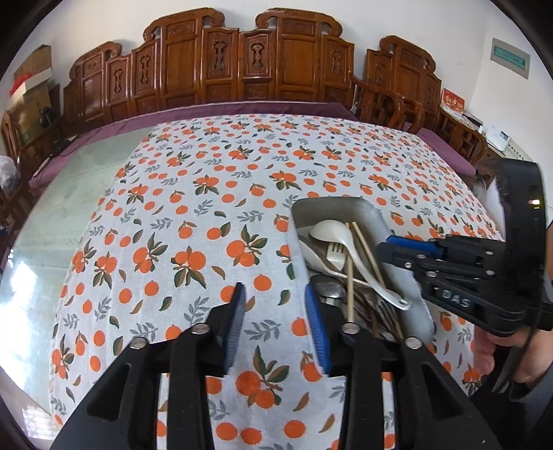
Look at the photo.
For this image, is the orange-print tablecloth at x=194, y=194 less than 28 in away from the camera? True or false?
true
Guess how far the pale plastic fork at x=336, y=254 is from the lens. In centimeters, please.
Depth: 26.2 cm.
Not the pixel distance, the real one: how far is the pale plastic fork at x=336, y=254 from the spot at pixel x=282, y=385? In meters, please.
Somewhere around 0.167 m.
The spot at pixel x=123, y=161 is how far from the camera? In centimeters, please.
Approximately 41.3 cm.
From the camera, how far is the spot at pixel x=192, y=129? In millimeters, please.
Estimated at 516 mm.
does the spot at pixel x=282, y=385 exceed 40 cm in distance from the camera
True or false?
false
